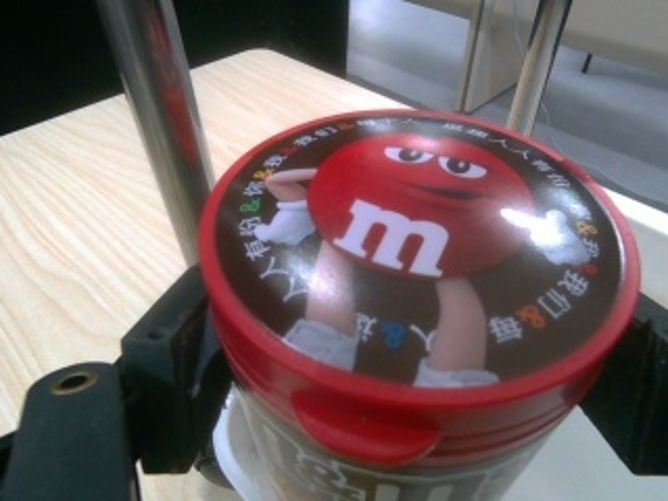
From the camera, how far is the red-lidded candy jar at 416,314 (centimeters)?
approx. 5.8 centimeters

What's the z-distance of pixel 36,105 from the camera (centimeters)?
approx. 57.7 centimeters

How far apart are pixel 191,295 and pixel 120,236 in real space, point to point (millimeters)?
approx. 274 millimeters

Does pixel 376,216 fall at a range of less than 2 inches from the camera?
no

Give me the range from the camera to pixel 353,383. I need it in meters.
approx. 0.051 meters

